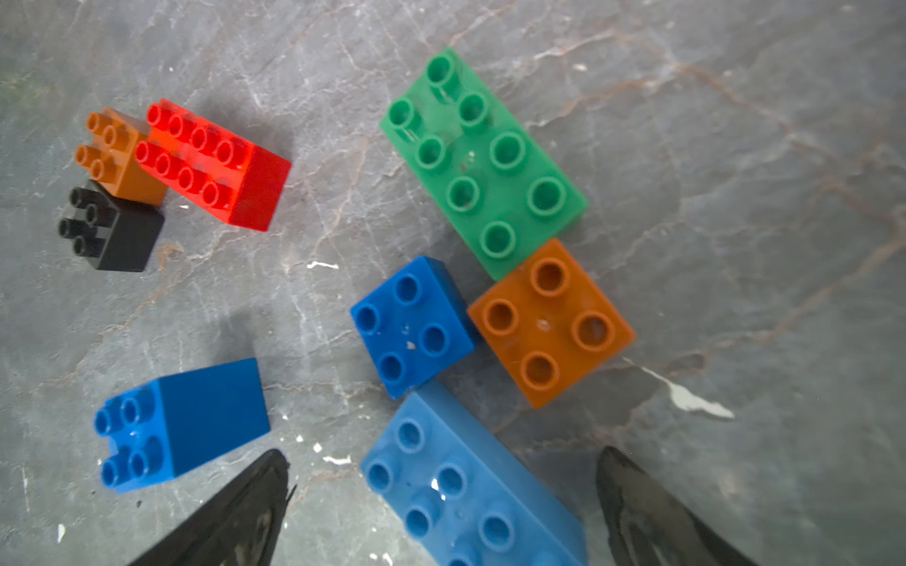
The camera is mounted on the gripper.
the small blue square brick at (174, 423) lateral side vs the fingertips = left
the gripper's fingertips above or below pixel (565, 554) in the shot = above
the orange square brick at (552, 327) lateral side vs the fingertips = right
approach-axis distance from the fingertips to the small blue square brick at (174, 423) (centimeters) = 1.4
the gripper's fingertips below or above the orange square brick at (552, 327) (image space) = below
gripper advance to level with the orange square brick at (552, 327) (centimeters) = 0.9
